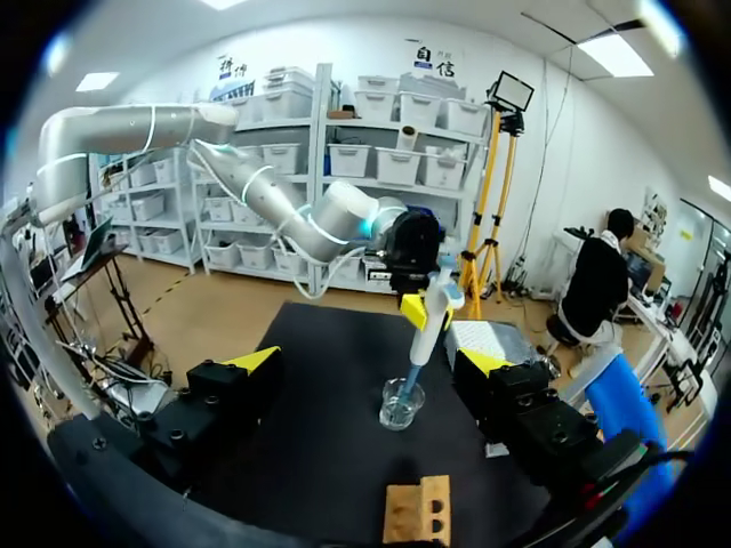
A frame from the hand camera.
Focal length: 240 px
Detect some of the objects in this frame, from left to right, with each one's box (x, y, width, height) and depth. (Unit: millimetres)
- white plastic bin: [153, 229, 30, 26]; 1978 mm
- white plastic bin: [204, 198, 28, 25]; 1790 mm
- white plastic bin: [206, 242, 35, 27]; 1875 mm
- white plastic bin: [231, 201, 32, 25]; 1757 mm
- white plastic bin: [236, 234, 37, 35]; 1894 mm
- white plastic bin: [259, 89, 54, 32]; 1373 mm
- white plastic bin: [260, 144, 39, 31]; 1544 mm
- white plastic bin: [273, 245, 33, 31]; 1928 mm
- white plastic bin: [329, 144, 42, 34]; 1540 mm
- white plastic bin: [354, 91, 42, 31]; 1404 mm
- white plastic bin: [359, 75, 40, 19]; 1329 mm
- white plastic bin: [376, 147, 47, 39]; 1447 mm
- white plastic bin: [400, 92, 41, 38]; 1357 mm
- white plastic bin: [440, 98, 48, 38]; 1304 mm
- yellow tripod: [459, 110, 63, 210]; 1611 mm

